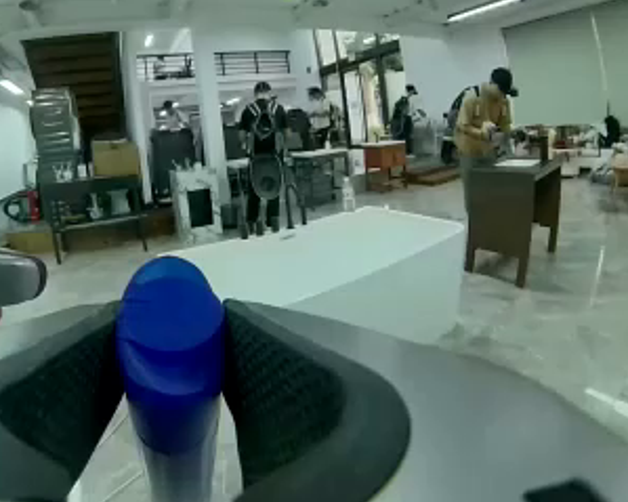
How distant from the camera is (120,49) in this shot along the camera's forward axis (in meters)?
3.154

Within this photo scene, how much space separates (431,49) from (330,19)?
2.327m

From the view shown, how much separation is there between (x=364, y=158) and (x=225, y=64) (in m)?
2.799

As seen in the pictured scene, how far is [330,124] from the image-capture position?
17.547 feet

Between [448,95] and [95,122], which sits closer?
[95,122]

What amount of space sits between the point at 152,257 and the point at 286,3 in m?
3.825

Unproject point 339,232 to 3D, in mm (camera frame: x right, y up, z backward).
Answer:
(143, 104, -1907)

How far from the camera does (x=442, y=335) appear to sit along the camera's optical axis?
75.99 inches

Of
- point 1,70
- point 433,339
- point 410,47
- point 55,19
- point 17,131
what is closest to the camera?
point 433,339

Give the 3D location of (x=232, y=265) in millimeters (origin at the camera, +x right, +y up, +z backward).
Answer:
(-362, -76, -1465)

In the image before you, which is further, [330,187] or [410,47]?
[410,47]

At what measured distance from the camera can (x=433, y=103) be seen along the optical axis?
5797mm

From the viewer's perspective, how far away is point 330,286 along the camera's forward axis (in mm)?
1275

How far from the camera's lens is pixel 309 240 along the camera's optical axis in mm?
1784

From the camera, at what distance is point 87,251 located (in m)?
3.017

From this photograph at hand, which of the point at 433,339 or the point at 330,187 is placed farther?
the point at 330,187

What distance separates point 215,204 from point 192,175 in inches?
17.04

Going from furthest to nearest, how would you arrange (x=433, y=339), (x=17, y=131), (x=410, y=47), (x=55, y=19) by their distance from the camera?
(x=410, y=47), (x=17, y=131), (x=55, y=19), (x=433, y=339)

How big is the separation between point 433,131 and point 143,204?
5.268 metres

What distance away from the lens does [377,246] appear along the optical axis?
1646mm

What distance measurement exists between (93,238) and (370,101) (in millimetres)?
5095

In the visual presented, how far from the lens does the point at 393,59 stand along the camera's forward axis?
541.5 centimetres

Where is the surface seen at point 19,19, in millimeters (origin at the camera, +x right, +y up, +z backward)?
(-3076, 2447, -1795)
